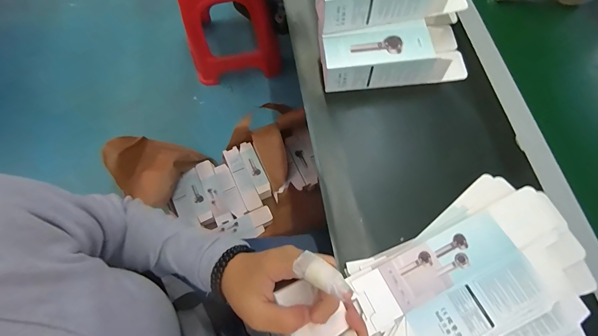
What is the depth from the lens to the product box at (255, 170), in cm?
117.6
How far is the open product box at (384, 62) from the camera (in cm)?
48.2
